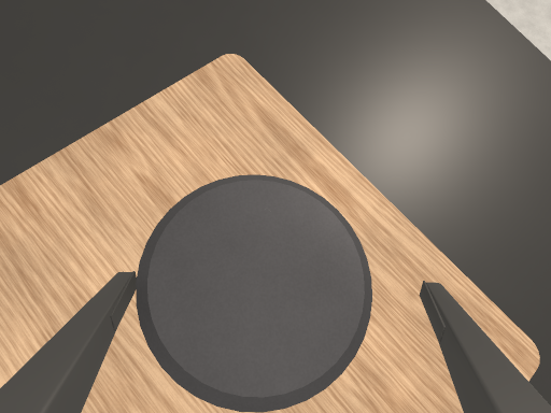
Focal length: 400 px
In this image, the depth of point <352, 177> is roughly 26.5 cm.
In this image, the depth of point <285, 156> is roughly 26.5 cm.
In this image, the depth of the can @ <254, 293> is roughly 11.8 cm.
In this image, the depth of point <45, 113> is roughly 25.4 cm.
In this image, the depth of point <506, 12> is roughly 129.2 cm.
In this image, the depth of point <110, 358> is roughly 20.5 cm.
